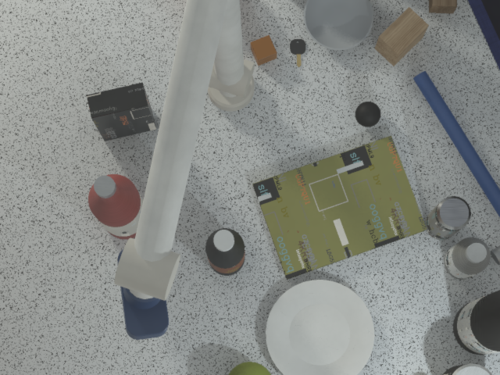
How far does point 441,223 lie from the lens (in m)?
1.87

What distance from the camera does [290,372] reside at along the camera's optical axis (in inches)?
76.43

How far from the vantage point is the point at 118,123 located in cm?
192.6

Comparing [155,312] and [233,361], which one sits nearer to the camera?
[155,312]

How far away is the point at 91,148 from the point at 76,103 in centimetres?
8.2

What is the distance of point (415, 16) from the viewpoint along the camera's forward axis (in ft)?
6.52

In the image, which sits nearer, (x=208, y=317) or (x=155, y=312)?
(x=155, y=312)

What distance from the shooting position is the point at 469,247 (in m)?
1.85

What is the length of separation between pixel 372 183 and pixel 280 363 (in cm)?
33.1

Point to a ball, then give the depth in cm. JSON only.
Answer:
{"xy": [368, 114], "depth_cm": 198.6}

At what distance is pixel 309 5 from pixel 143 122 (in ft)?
1.15

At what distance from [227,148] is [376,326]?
38.3 centimetres

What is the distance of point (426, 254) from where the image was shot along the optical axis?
1990 millimetres

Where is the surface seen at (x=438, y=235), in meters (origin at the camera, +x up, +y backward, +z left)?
(-0.078, -1.950, -0.304)

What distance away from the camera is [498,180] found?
6.597ft

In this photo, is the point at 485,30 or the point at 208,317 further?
the point at 485,30

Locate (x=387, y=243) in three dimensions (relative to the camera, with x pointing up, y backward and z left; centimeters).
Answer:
(-9.1, -197.7, -22.4)

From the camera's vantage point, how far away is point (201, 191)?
2.01 meters
